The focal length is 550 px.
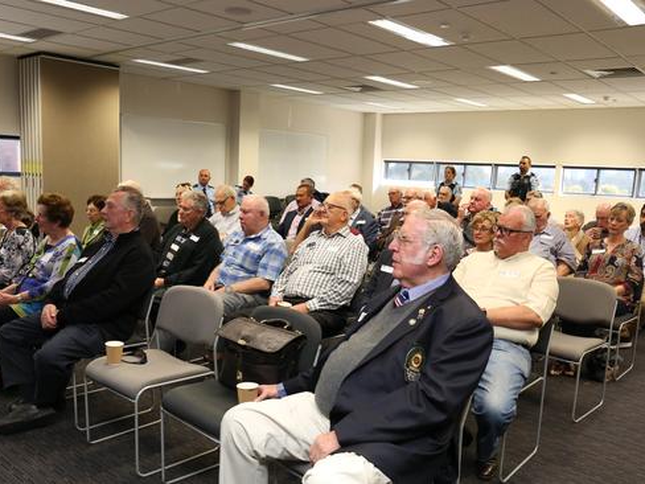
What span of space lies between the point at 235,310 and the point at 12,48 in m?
5.51

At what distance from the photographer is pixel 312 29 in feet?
17.8

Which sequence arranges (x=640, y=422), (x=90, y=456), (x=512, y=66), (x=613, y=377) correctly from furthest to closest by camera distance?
(x=512, y=66), (x=613, y=377), (x=640, y=422), (x=90, y=456)

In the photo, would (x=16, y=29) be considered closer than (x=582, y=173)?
Yes

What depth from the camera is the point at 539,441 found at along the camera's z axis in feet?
10.7

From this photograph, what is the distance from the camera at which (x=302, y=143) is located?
39.4ft

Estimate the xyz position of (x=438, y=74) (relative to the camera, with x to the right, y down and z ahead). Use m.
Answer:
(1.60, -2.31, 7.64)

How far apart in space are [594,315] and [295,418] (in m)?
2.41

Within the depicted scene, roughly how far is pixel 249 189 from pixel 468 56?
14.7 ft

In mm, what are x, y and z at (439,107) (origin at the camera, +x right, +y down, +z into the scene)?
(2438, -2800, 11554)

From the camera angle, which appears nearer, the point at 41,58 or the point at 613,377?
the point at 613,377

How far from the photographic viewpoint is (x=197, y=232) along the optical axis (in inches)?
163

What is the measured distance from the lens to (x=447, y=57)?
6491 mm

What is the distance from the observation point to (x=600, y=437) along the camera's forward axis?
334 centimetres

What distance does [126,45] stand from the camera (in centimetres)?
660

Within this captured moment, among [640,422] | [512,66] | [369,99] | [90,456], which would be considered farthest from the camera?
[369,99]

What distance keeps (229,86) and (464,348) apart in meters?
8.88

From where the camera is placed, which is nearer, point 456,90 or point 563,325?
point 563,325

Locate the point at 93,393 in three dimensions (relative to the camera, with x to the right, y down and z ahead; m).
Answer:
(-1.50, 0.99, 3.58)

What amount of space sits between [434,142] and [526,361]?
10.3 metres

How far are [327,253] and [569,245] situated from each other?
2.47m

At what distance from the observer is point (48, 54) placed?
7.17 m

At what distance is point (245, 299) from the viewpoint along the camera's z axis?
3717 millimetres
